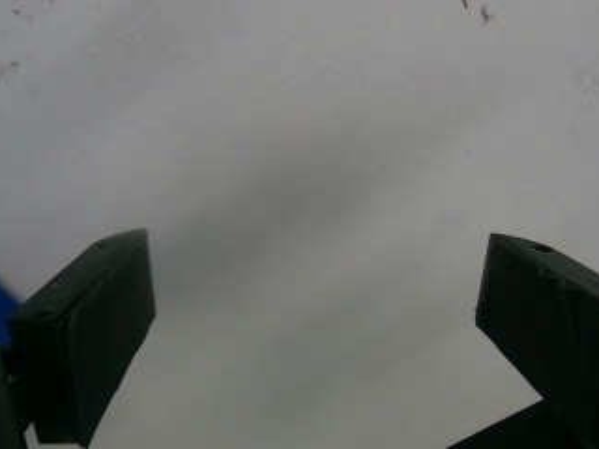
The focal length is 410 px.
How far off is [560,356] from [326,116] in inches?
3.58

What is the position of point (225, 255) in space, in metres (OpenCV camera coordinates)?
(-0.027, 0.011, 0.146)

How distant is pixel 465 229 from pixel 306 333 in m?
0.072

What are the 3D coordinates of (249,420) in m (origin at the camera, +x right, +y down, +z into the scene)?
(-0.022, 0.084, 0.173)

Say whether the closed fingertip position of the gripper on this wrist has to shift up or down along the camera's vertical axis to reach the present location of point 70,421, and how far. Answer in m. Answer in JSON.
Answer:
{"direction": "down", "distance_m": 0.025}

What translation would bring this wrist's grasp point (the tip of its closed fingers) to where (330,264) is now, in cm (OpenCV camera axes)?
(0.9, 0.7, 3.8)

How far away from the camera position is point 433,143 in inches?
5.51

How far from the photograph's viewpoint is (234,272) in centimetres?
14.9

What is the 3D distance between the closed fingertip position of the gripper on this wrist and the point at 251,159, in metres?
0.041

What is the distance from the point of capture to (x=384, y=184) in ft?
0.470

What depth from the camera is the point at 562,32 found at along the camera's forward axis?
0.133m

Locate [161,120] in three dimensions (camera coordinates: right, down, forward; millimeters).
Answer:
(-44, -33, 128)

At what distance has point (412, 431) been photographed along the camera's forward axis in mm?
183

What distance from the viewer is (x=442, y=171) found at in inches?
5.66

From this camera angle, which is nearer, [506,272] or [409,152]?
[506,272]

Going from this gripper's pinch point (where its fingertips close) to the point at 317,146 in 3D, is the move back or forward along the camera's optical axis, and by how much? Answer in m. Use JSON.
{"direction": "forward", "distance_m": 0.022}

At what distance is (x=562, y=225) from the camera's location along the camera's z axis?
15.6 centimetres

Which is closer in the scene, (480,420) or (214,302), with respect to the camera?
(214,302)

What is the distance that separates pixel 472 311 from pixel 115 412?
0.500 ft

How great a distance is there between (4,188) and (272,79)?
0.096m

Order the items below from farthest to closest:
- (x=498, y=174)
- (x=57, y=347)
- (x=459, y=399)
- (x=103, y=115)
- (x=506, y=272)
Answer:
(x=459, y=399) > (x=498, y=174) > (x=103, y=115) > (x=506, y=272) > (x=57, y=347)

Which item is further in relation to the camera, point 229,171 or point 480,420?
point 480,420

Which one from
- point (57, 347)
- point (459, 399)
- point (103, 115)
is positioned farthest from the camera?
point (459, 399)

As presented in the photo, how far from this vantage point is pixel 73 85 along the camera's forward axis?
0.122m

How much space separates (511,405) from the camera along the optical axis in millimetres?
183

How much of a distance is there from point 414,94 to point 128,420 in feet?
0.558

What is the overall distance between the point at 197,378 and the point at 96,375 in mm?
101
